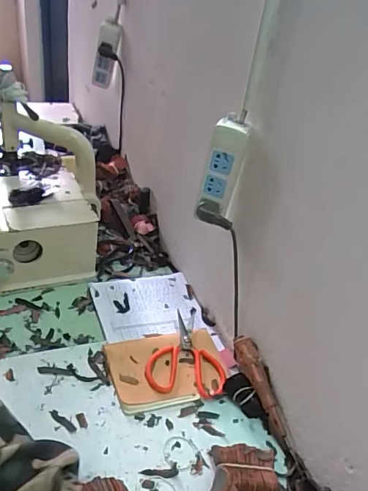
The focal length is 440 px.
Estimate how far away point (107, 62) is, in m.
1.16
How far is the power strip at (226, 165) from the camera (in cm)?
68.9
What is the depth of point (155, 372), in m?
0.76
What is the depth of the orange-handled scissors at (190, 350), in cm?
80.5
